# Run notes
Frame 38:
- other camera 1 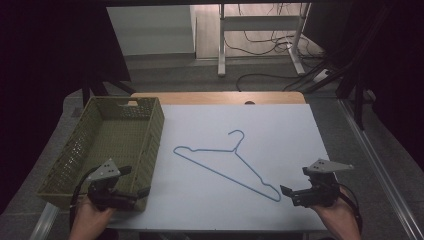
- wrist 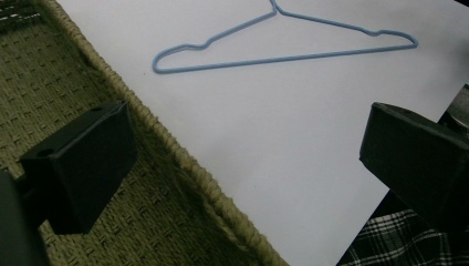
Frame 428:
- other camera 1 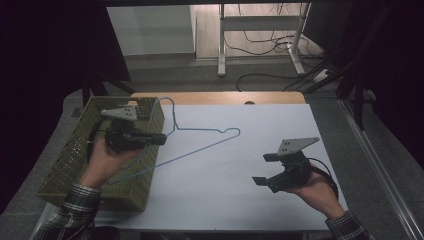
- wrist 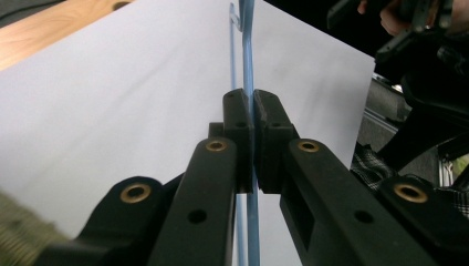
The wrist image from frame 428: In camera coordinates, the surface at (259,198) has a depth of 0.316 m.
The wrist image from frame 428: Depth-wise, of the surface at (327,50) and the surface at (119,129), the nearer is the surface at (119,129).
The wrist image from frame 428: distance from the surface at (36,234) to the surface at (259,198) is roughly 0.244 m
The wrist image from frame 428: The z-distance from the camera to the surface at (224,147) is 0.080 m.
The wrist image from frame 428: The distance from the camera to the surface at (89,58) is 0.373 m.
